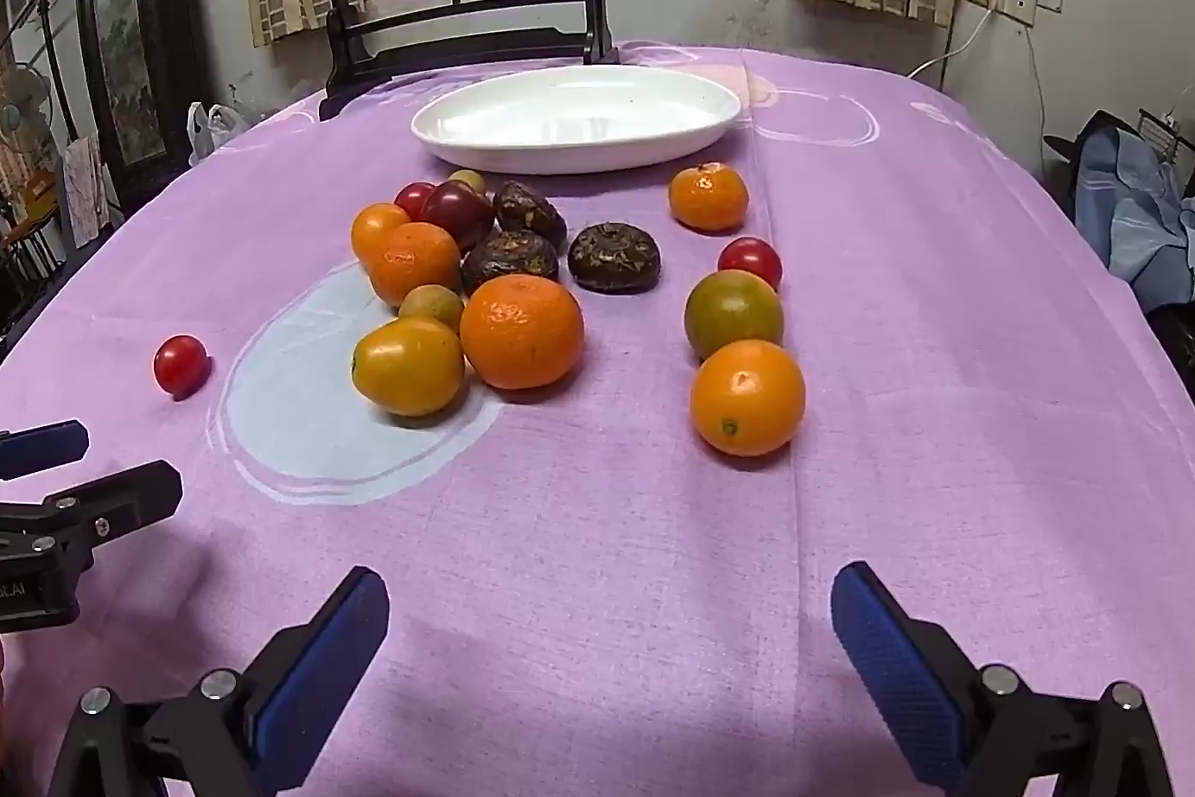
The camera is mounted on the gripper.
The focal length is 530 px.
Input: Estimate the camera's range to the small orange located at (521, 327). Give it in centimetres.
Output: 17.5 centimetres
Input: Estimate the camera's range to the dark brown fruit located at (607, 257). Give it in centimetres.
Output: 22.6 centimetres
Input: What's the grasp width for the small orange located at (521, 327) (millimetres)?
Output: 43 millimetres
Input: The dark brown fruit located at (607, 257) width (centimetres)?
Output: 4.2 centimetres
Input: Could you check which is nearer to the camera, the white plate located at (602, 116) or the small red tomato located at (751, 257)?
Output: the small red tomato
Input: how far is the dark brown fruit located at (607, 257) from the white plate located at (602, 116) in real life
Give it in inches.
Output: 10.2 inches
